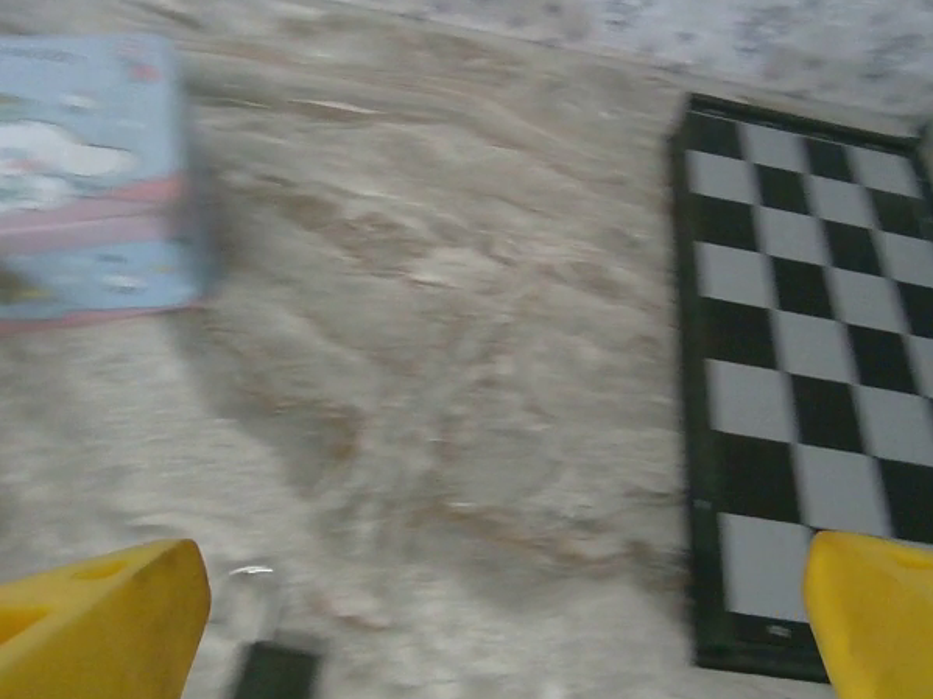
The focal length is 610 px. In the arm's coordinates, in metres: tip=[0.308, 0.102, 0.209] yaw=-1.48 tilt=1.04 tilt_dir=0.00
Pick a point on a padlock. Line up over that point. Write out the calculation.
Padlock: at (271, 676)
Going straight down, the gripper lands at: (441, 676)
Error right in the image ≈ -0.069 m
Error up in the image ≈ 0.000 m
Image right, in the arm's axes = (cos(yaw), sin(yaw)) = (cos(-1.48), sin(-1.48)) = (0.091, -0.996)
Image up, in the arm's axes = (-sin(yaw), cos(yaw)) = (0.996, 0.091)
Move = error right · image right + error up · image up = -0.069 · (0.091, -0.996) + 0.000 · (0.996, 0.091) = (-0.006, 0.069) m
New position = tip + move = (0.308, 0.102) + (-0.006, 0.069) = (0.302, 0.171) m
Length of the move = √((-0.006)² + 0.069²) = 0.069 m
Already lined up (within 0.02 m)? 0.069 ≥ 0.02, so no
